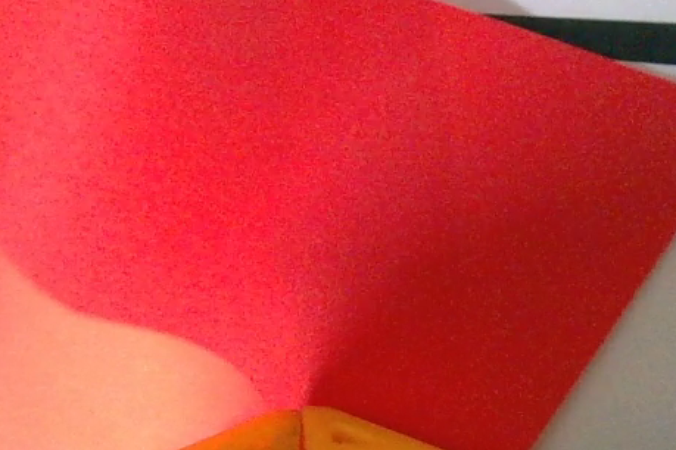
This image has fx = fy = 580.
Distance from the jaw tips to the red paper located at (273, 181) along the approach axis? About 0.008 m along the axis.
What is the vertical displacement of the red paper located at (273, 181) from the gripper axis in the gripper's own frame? Nudge it 0.041 m up.
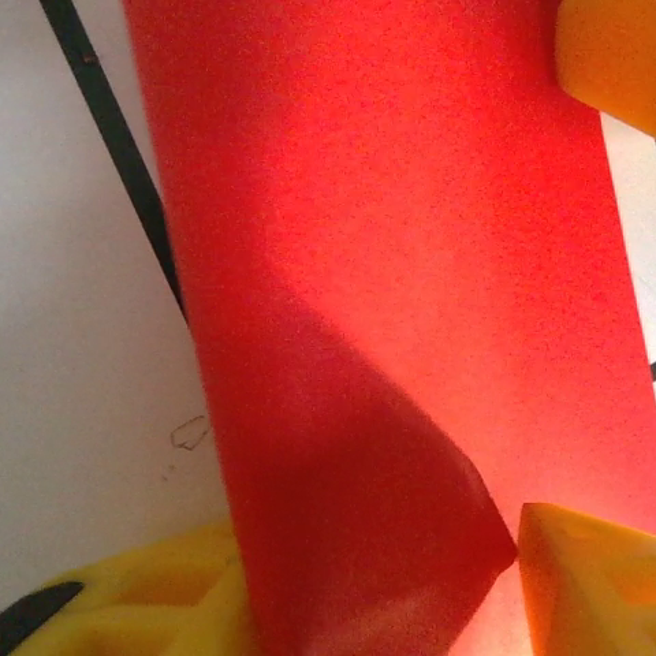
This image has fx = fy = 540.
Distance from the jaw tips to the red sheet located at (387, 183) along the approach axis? About 0.022 m along the axis.
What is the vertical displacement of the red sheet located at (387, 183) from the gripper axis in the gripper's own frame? Nudge it 0.054 m up.
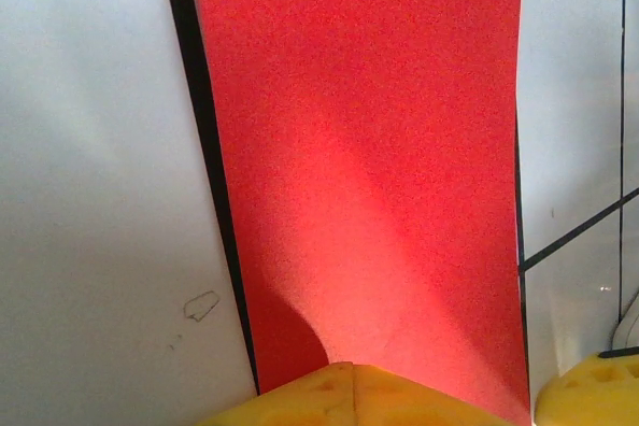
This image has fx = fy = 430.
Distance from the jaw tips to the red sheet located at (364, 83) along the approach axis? About 0.027 m along the axis.
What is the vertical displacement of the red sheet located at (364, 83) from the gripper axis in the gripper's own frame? Nudge it 0.060 m up.
